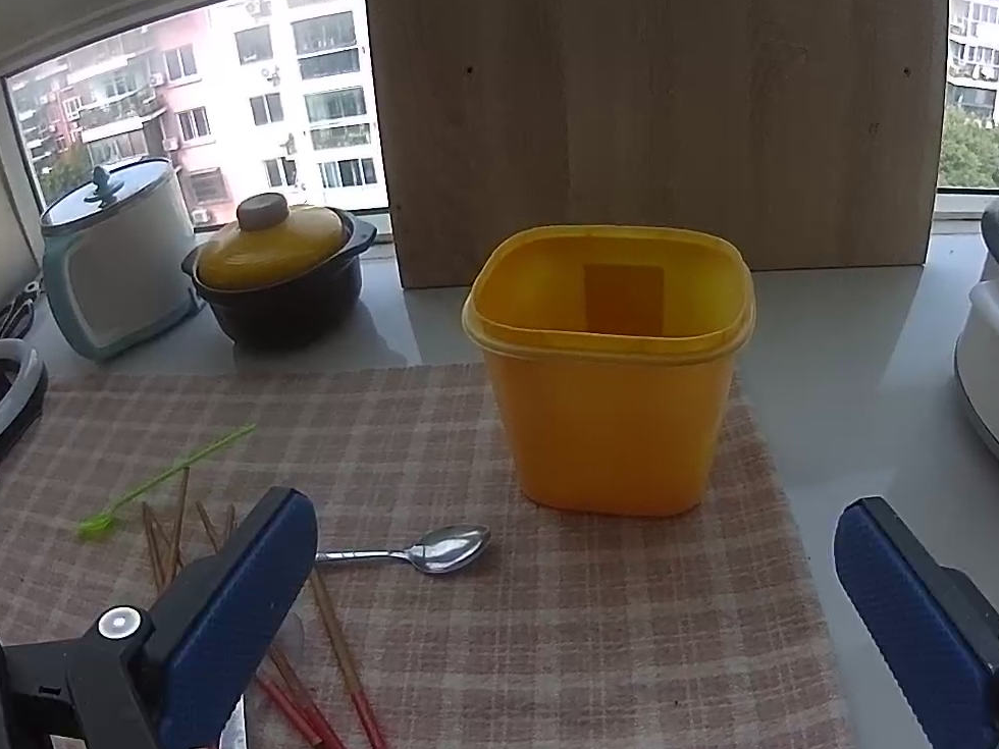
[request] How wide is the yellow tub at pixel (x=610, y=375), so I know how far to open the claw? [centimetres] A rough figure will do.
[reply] It's about 12 centimetres across.
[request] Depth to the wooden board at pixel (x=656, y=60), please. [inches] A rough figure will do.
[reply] The wooden board at pixel (x=656, y=60) sits about 20 inches away.
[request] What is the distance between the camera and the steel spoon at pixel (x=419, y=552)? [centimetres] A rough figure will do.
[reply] 34 centimetres.
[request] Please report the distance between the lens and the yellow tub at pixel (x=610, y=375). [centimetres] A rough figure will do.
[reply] Close to 29 centimetres.
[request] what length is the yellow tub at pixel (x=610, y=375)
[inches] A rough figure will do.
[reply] About 7 inches.
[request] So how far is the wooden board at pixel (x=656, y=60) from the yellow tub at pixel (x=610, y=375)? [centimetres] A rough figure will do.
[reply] I get 34 centimetres.
